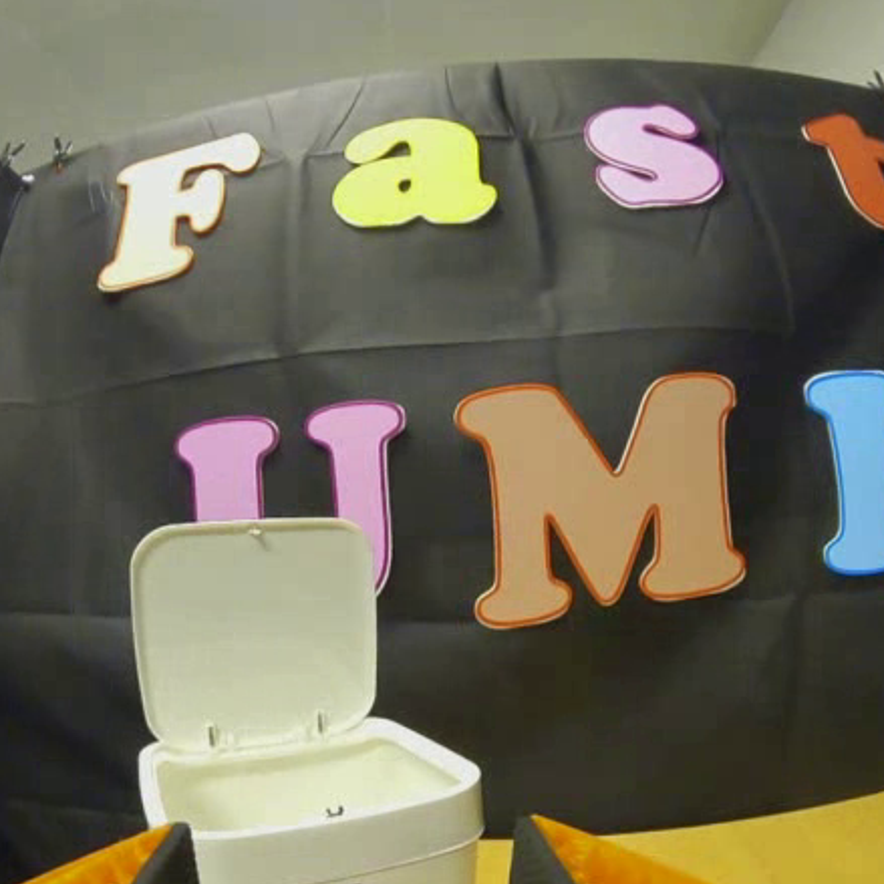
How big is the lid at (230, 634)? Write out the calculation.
Physical size ≈ 18.9 cm
Edges: (134, 639), (376, 628)
Size in pixels = √((376 - 134)² + (639 - 628)²) = 242 px
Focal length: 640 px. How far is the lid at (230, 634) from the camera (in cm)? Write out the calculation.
Distance from the camera = focal length · physical size / size in pixels = 640 · 18.9 / 242 = 50.0 cm
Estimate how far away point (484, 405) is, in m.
0.67
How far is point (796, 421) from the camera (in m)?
0.61
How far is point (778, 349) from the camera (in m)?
0.61
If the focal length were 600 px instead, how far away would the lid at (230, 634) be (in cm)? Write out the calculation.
Distance from the camera = focal length · physical size / size in pixels = 600 · 18.9 / 242 = 46.9 cm
